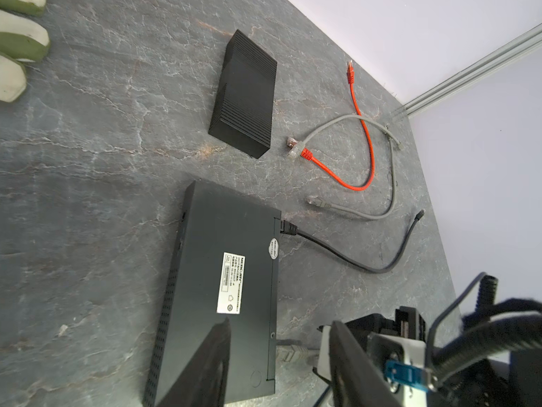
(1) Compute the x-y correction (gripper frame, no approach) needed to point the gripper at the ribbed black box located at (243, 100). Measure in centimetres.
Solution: Aligning the claw with the ribbed black box located at (243, 100) in the gripper's frame takes 3.2 centimetres left and 6.3 centimetres up.
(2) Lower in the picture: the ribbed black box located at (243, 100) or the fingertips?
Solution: In the picture, the fingertips appear lower than the ribbed black box located at (243, 100).
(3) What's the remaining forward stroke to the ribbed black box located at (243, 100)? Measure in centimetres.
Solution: Estimated 23.2 centimetres.
